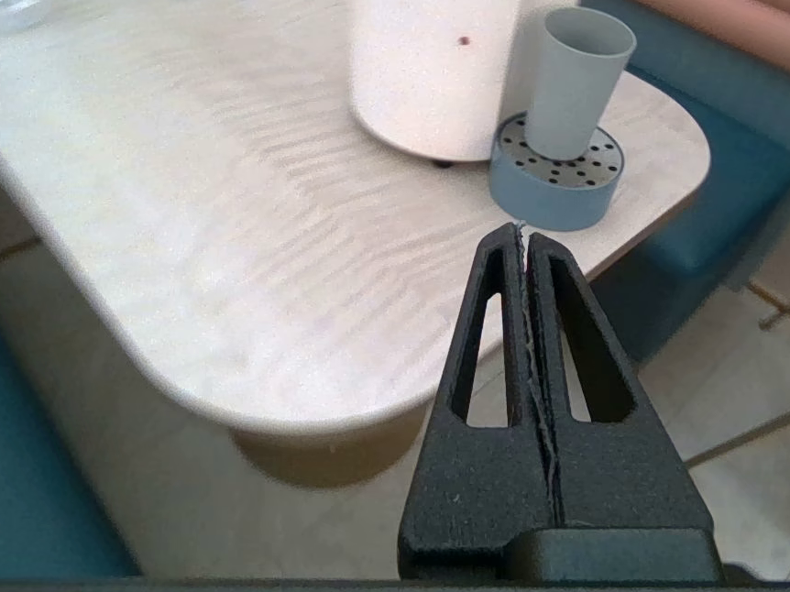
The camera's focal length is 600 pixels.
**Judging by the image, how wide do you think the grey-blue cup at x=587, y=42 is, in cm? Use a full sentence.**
The span of the grey-blue cup at x=587, y=42 from edge to edge is 6.7 cm.

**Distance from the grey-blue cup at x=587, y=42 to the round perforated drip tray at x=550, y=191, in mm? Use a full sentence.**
The direct distance between the round perforated drip tray at x=550, y=191 and the grey-blue cup at x=587, y=42 works out to 136 mm.

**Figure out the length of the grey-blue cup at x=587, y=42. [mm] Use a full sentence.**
The actual length of the grey-blue cup at x=587, y=42 is close to 129 mm.

